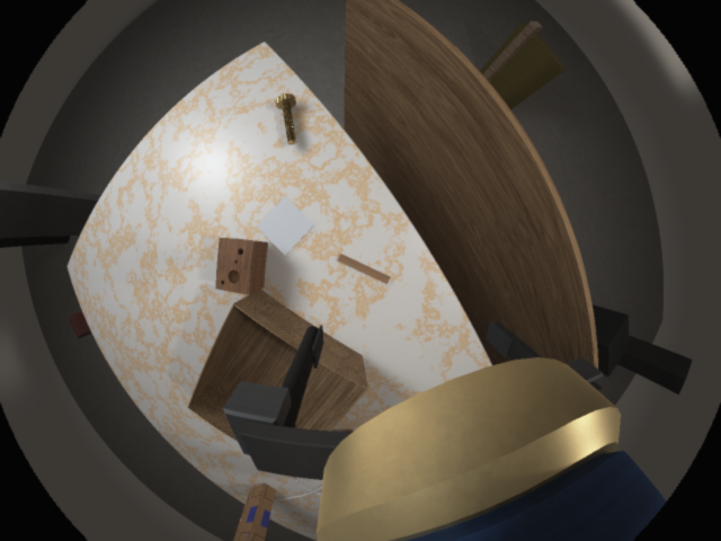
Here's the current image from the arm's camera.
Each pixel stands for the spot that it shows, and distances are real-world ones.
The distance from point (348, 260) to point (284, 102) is 12 inches.
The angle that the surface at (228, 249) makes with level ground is 0°.
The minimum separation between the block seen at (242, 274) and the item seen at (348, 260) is 5 inches.
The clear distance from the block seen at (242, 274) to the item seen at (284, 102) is 7 inches.
